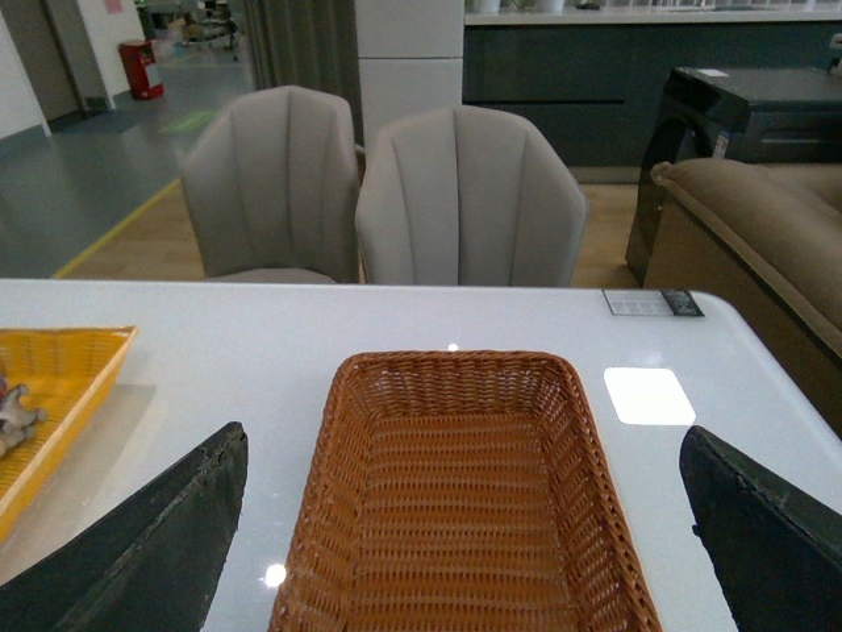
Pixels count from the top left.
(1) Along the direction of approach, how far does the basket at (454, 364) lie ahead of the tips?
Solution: 374 millimetres
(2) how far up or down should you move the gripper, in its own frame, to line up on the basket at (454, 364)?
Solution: 241 millimetres down
